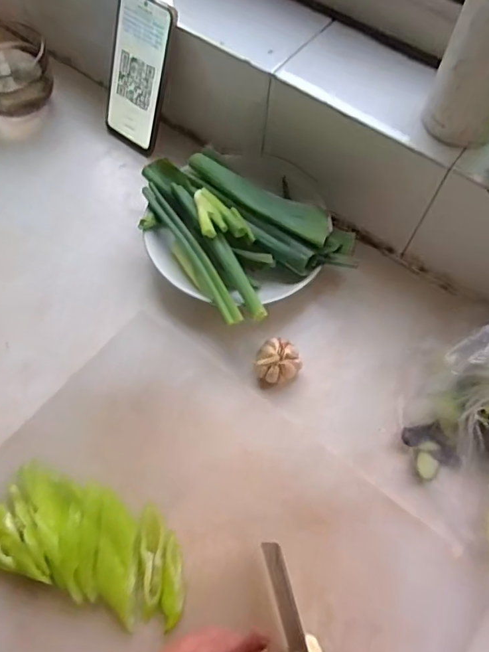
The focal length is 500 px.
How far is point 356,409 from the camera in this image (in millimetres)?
482

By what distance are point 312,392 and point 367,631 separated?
0.20 metres

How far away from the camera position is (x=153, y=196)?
0.54m

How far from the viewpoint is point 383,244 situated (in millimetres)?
572

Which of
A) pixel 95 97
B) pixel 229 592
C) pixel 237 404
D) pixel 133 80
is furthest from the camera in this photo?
pixel 95 97

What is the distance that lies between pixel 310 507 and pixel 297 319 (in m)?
0.20

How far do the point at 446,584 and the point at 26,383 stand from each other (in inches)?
16.37

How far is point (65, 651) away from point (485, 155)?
1.814 ft

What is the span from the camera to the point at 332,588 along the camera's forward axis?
1.355 feet

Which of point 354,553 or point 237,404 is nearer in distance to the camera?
point 354,553

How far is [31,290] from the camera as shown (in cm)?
53.3

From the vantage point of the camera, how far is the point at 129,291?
1.762ft

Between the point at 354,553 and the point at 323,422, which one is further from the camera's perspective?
the point at 323,422

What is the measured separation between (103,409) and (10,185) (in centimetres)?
30.7

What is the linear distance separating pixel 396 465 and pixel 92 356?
309 millimetres

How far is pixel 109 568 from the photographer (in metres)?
0.39

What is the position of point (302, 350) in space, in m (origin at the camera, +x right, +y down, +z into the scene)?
(0.060, 0.025, 0.518)

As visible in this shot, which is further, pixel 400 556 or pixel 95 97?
pixel 95 97

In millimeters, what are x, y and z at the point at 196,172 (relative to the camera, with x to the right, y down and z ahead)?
(-54, -170, 551)

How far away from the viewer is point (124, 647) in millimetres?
388

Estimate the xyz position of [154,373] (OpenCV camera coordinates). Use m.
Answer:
(-0.088, 0.046, 0.489)

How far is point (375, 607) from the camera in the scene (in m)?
0.41

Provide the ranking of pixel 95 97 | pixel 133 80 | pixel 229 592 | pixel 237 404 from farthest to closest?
pixel 95 97, pixel 133 80, pixel 237 404, pixel 229 592
